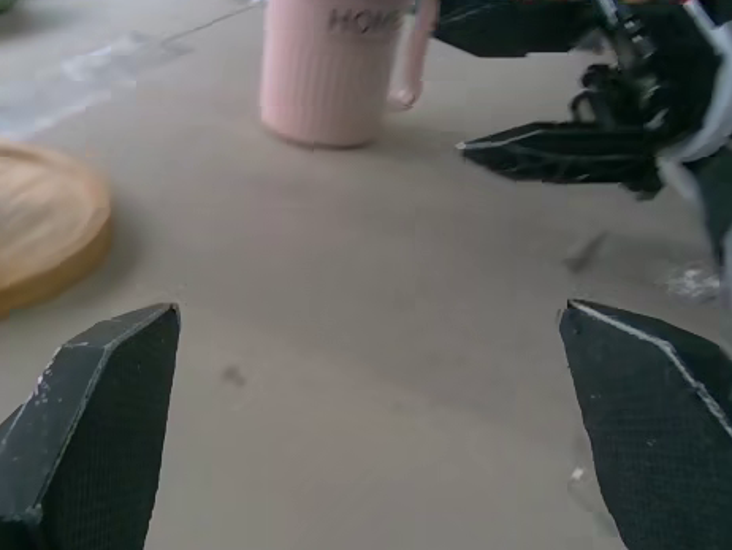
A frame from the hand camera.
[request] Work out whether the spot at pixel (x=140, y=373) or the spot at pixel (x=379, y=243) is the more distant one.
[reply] the spot at pixel (x=379, y=243)
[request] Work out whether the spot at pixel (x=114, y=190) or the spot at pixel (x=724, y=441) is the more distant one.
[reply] the spot at pixel (x=114, y=190)
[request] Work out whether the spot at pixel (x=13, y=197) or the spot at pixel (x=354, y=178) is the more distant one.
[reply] the spot at pixel (x=354, y=178)
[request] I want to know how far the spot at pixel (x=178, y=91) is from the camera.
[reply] approximately 40.5 cm
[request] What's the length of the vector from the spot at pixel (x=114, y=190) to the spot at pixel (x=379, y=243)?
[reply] approximately 12.5 cm
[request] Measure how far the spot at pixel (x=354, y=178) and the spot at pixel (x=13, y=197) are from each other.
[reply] approximately 16.5 cm
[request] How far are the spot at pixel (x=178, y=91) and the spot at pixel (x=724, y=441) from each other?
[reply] approximately 39.8 cm
